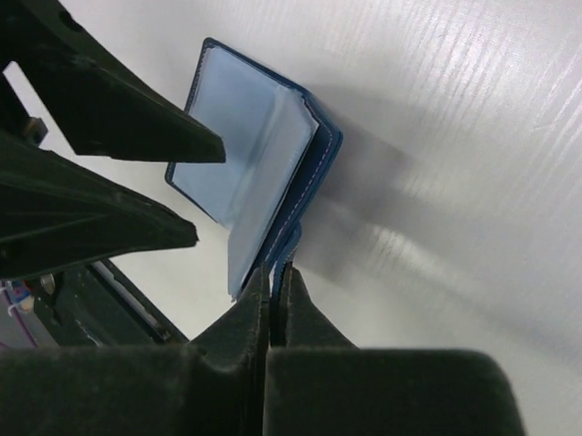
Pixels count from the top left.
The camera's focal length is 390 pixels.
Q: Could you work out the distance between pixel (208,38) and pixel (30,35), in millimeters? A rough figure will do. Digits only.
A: 116
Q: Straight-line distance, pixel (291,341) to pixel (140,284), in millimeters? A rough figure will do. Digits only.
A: 288
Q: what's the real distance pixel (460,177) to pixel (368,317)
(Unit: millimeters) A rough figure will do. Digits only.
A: 88
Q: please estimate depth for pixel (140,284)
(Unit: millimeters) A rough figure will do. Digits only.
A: 336
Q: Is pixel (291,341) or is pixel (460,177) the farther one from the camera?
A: pixel (460,177)
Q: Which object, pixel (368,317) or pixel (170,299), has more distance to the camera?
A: pixel (170,299)
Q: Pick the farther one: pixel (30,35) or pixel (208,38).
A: pixel (208,38)
